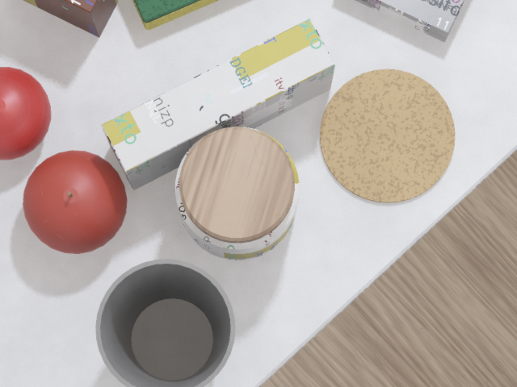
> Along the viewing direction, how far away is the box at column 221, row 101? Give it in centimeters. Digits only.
132
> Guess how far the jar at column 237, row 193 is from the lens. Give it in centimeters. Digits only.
130
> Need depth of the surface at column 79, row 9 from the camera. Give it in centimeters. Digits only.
134
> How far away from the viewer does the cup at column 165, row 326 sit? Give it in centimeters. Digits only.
138
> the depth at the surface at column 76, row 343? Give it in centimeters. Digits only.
138
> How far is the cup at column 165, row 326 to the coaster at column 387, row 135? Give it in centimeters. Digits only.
20
